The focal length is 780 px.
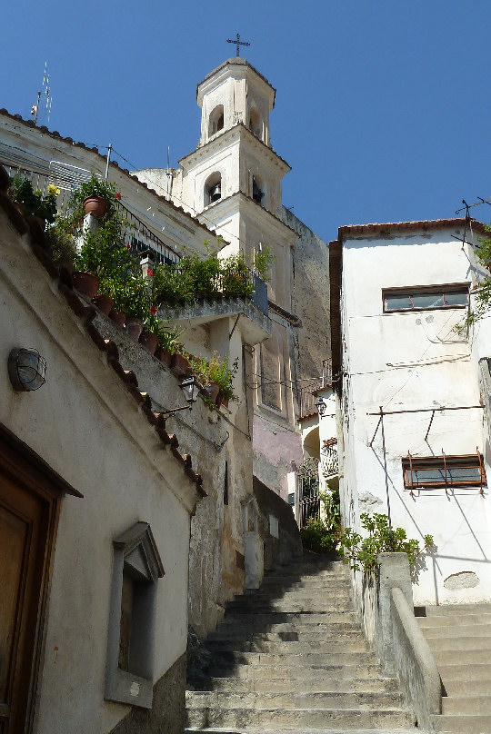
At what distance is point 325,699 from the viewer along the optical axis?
9797 mm

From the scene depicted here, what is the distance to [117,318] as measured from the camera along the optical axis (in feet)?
37.3

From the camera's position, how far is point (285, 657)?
1132cm

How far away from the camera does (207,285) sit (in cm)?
1723

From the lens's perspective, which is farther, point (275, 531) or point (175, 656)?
point (275, 531)

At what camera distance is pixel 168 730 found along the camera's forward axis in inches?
263

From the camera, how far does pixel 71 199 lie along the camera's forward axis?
16719mm

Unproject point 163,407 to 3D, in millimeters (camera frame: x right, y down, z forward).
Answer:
(-1303, 641, 12352)

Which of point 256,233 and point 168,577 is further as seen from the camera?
point 256,233

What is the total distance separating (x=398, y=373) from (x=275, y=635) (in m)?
5.23

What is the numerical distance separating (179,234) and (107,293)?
364 inches

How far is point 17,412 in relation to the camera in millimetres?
4480

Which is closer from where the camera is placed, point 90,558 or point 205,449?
point 90,558

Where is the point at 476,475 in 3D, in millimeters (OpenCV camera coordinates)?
(3994, 1875, 13461)

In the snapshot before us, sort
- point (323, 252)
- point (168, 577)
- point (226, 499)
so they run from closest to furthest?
point (168, 577), point (226, 499), point (323, 252)

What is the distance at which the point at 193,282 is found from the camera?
56.0ft

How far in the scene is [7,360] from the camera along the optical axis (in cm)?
439

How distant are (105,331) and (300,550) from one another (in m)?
10.8

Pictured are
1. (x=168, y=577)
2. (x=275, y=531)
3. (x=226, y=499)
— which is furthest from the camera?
(x=275, y=531)

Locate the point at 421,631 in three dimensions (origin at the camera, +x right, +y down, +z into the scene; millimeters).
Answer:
(2293, 3454, 10164)

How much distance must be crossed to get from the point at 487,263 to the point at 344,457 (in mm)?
5525

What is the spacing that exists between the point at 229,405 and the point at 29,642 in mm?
11876

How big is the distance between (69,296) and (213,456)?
31.6 ft
